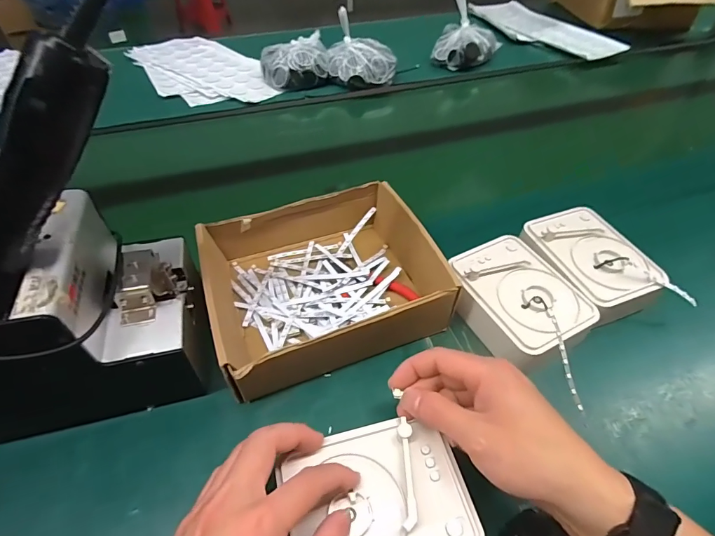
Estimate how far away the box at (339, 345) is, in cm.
41.0
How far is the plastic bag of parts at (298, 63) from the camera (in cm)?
81.1
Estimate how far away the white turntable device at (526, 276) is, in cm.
40.4
